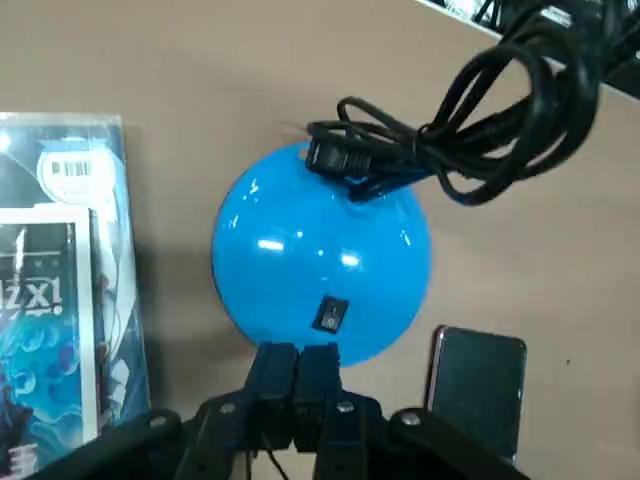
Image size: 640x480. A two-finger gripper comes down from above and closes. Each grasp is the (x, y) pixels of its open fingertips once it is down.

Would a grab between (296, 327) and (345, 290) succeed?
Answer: No

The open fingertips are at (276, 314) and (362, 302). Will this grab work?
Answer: Yes

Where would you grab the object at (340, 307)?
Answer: [[290, 302], [349, 321]]

